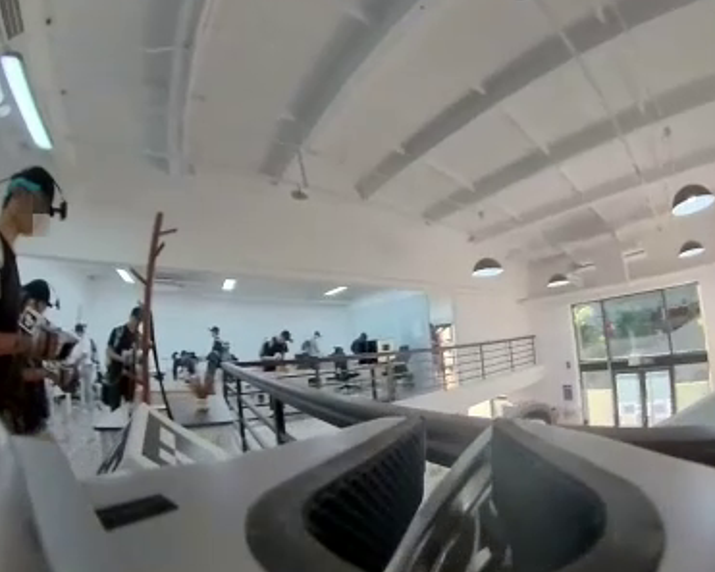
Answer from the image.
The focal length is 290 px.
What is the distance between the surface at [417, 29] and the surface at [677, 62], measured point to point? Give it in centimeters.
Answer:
287.5
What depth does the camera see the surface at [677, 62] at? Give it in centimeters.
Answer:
131.1
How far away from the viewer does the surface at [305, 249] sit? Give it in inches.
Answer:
188.6
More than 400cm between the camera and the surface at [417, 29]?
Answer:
No
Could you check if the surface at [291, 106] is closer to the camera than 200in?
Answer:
Yes
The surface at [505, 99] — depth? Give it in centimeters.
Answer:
252.6
